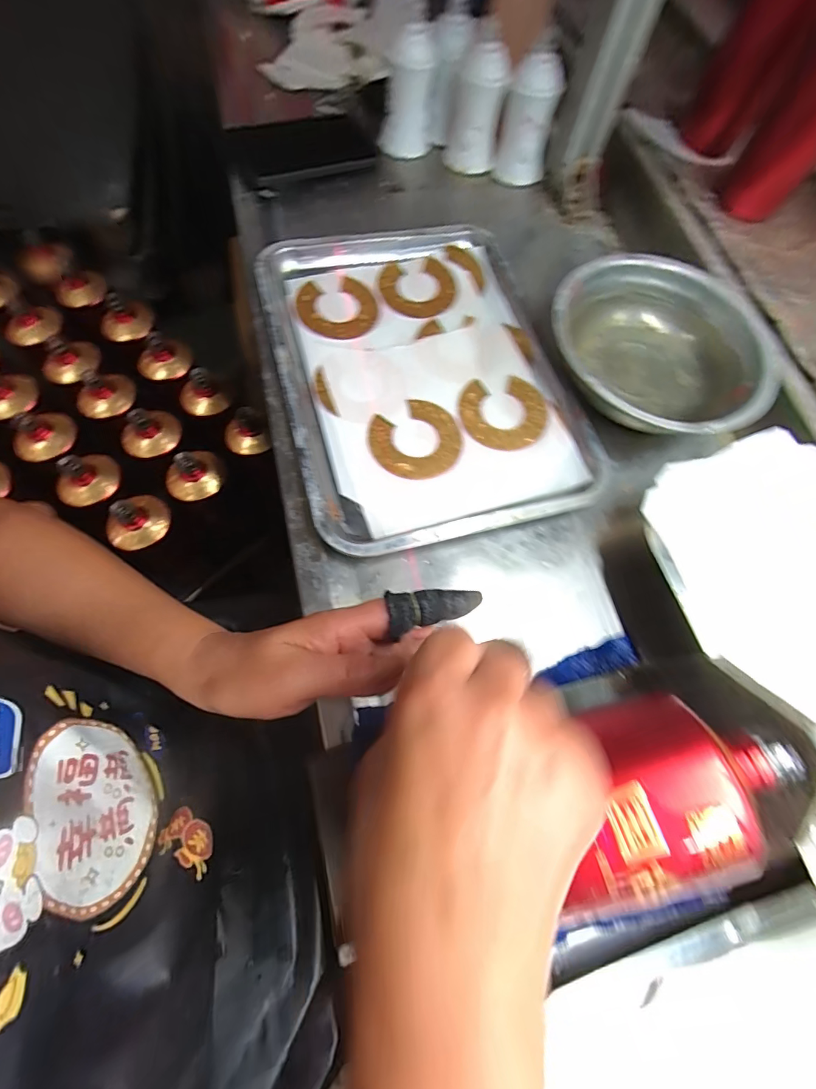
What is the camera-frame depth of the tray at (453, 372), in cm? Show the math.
Opposite edges: (393, 233), (466, 537)
Physical span across the line of sight ≈ 29.3 cm
Apparent span = √((466 − 393)² + (537 − 233)²) = 313 px
Focal length ≈ 430 px
Distance = focal length × physical span ÷ apparent span = 430 × 29.3 ÷ 313 = 40.3 cm
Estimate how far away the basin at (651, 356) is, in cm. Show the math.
Opposite edges: (557, 348), (774, 348)
Physical span across the line of sight ≈ 20.5 cm
Apparent span = 774 − 557 = 217 px
Distance = focal length × physical span ÷ apparent span = 430 × 20.5 ÷ 217 = 40.6 cm
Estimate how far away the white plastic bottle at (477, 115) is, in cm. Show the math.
Opposite edges: (492, 39), (463, 175)
Physical span across the line of sight ≈ 16.4 cm
Apparent span = √((492 − 463)² + (175 − 39)²) = 139 px
Distance = focal length × physical span ÷ apparent span = 430 × 16.4 ÷ 139 = 50.7 cm
